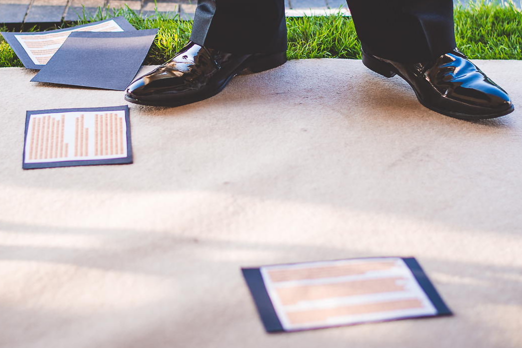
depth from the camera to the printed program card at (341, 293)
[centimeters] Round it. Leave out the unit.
110
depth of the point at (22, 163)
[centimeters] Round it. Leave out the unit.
132
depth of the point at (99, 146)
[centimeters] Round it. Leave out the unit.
135
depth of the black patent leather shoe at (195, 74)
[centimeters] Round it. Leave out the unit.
147
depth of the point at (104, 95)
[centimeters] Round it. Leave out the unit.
149
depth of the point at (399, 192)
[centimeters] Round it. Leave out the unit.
126
